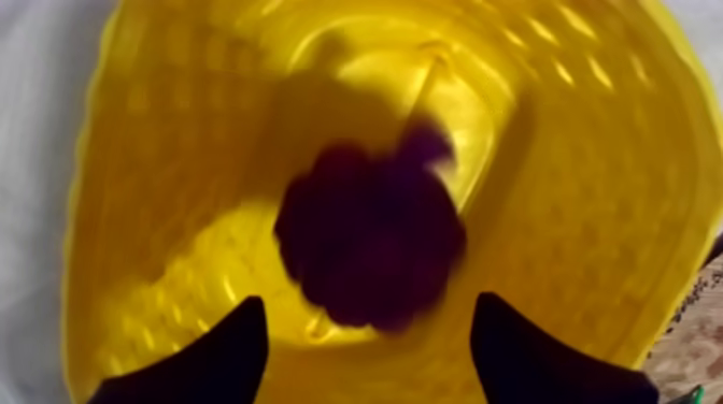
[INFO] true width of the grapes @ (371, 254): 93 millimetres
